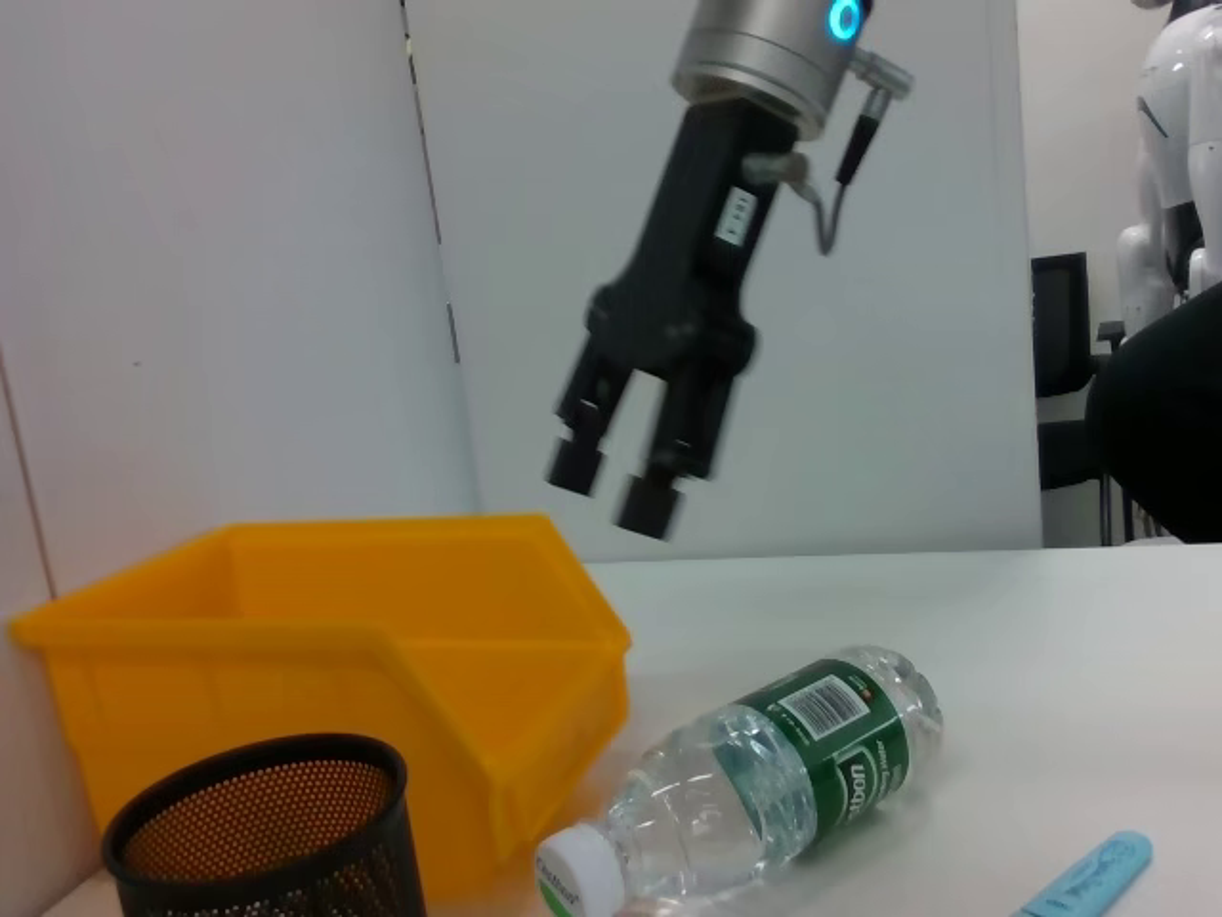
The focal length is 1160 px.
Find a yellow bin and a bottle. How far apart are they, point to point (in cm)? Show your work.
Yellow bin: at (461, 640), depth ≈ 55.3 cm
Bottle: at (749, 784), depth ≈ 41.7 cm
Offset across the image ≈ 12.3 cm
Depth offset = 55.3 - 41.7 = 13.6 cm
Total distance = √(offset across the image² + depth offset²) = √(12.3² + 13.6²) = 18.3 cm
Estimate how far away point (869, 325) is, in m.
0.771
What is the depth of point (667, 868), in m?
0.403
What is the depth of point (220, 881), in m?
0.289
